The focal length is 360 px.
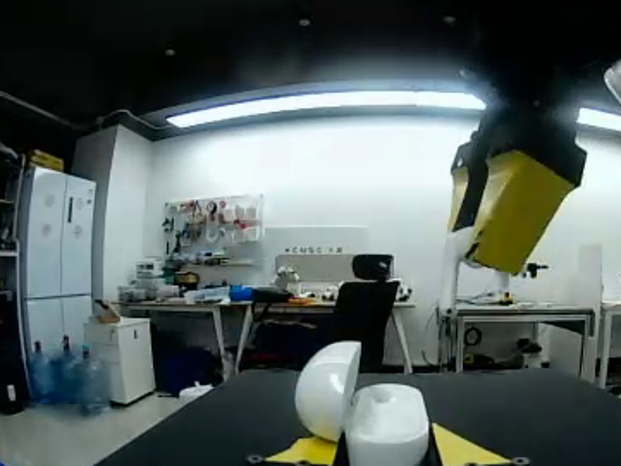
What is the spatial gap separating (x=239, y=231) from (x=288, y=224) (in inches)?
18.75

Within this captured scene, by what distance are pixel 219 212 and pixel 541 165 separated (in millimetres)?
3572

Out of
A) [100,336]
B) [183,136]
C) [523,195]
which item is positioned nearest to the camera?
[523,195]

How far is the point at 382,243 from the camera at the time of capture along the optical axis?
3.117 m

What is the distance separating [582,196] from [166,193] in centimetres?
424.6

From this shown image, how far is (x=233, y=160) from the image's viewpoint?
3624 millimetres

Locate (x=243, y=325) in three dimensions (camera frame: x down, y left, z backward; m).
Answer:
(0.710, 0.548, -2.784)

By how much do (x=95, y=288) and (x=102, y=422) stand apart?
152.3cm

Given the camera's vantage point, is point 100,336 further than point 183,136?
No

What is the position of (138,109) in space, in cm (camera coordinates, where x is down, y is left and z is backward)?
(-138.2, 191.9, -349.3)

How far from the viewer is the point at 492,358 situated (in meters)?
2.708

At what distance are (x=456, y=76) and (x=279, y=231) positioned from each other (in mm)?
2128

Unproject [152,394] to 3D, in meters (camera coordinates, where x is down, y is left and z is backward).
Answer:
(1.237, 1.379, -2.596)

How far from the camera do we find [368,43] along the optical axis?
9.783 feet

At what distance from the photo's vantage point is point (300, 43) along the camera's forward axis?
312.8 centimetres

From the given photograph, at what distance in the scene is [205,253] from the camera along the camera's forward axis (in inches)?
137.14

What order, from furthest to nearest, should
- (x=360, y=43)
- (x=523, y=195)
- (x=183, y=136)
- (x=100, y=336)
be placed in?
(x=183, y=136)
(x=360, y=43)
(x=100, y=336)
(x=523, y=195)

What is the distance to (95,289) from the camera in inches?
122.59

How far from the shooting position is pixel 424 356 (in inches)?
113.05

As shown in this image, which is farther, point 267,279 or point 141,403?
point 267,279

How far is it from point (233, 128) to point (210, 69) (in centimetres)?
69.2

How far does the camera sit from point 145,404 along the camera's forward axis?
2355 millimetres
